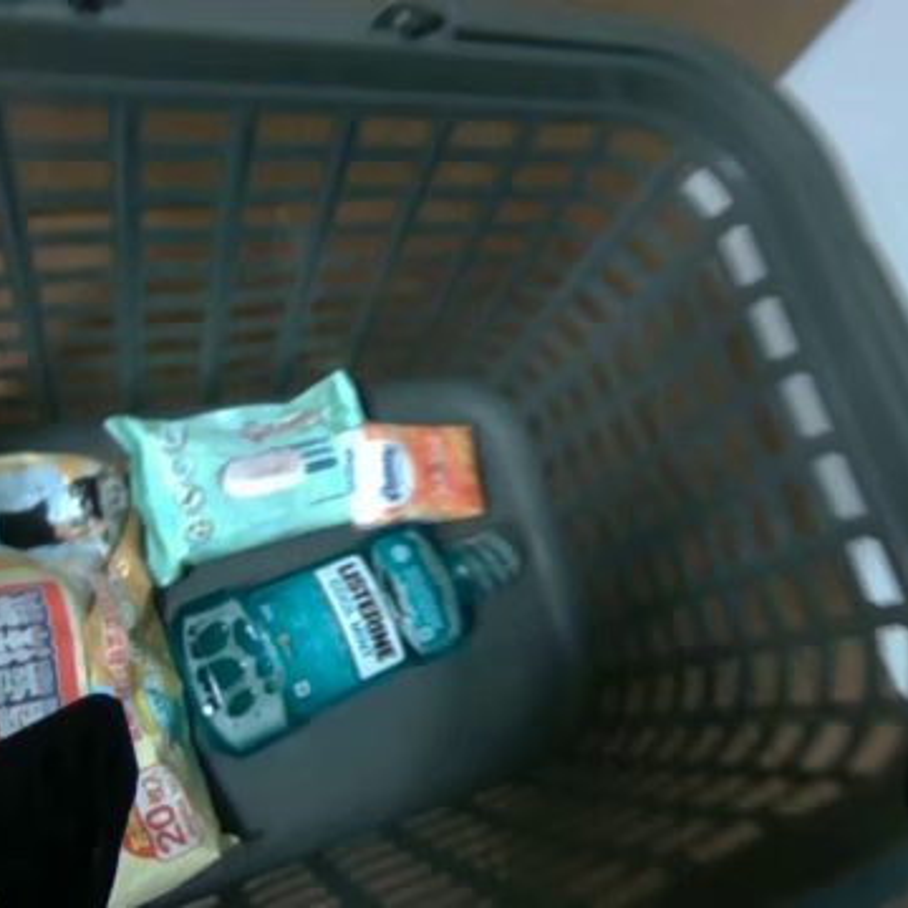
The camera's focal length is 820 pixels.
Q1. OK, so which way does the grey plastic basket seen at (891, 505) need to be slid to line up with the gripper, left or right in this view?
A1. left

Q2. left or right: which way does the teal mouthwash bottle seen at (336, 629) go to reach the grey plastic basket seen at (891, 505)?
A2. right

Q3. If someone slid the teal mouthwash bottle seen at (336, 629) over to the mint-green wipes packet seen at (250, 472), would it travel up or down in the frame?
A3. up

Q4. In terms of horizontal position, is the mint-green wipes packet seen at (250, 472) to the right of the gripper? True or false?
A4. false

